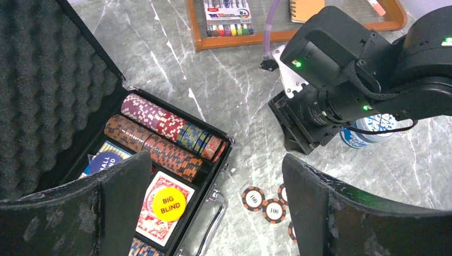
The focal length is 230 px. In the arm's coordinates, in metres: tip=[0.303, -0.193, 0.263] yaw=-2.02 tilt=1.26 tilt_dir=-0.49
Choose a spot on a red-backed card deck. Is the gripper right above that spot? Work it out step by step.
Red-backed card deck: at (154, 229)
Where the gripper would land: (202, 190)
Gap right in the picture ≈ -0.067 m
Gap up in the picture ≈ -0.054 m
Picture right, in the arm's axes = (cos(yaw), sin(yaw)) = (cos(-2.02), sin(-2.02)) = (-0.434, -0.901)
Picture up, in the arm's axes = (-sin(yaw), cos(yaw)) = (0.901, -0.434)
Move = gap right * picture right + gap up * picture up = -0.067 * (-0.434, -0.901) + (-0.054) * (0.901, -0.434) = (-0.020, 0.084) m
Goal = tip + move = (0.303, -0.193) + (-0.020, 0.084) = (0.283, -0.109) m
Length of the move = sqrt((-0.020)^2 + 0.084^2) = 0.086 m
Lined up (within 0.02 m)? 0.086 >= 0.02, so no
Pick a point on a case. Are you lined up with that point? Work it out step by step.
Case: at (66, 89)
Where the gripper would land: (202, 190)
Gap right in the picture ≈ -0.190 m
Gap up in the picture ≈ 0.120 m
Picture right, in the arm's axes = (cos(yaw), sin(yaw)) = (cos(-2.02), sin(-2.02)) = (-0.434, -0.901)
Picture up, in the arm's axes = (-sin(yaw), cos(yaw)) = (0.901, -0.434)
Move = gap right * picture right + gap up * picture up = -0.190 * (-0.434, -0.901) + 0.120 * (0.901, -0.434) = (0.191, 0.119) m
Goal = tip + move = (0.303, -0.193) + (0.191, 0.119) = (0.494, -0.074) m
Length of the move = sqrt(0.191^2 + 0.119^2) = 0.225 m
Lined up (within 0.02 m)? 0.225 >= 0.02, so no
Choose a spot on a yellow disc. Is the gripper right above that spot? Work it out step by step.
Yellow disc: at (170, 202)
Where the gripper would land: (202, 190)
Gap right in the picture ≈ -0.046 m
Gap up in the picture ≈ -0.017 m
Picture right, in the arm's axes = (cos(yaw), sin(yaw)) = (cos(-2.02), sin(-2.02)) = (-0.434, -0.901)
Picture up, in the arm's axes = (-sin(yaw), cos(yaw)) = (0.901, -0.434)
Move = gap right * picture right + gap up * picture up = -0.046 * (-0.434, -0.901) + (-0.017) * (0.901, -0.434) = (0.005, 0.049) m
Goal = tip + move = (0.303, -0.193) + (0.005, 0.049) = (0.308, -0.144) m
Length of the move = sqrt(0.005^2 + 0.049^2) = 0.049 m
Lined up (within 0.02 m)? 0.049 >= 0.02, so no
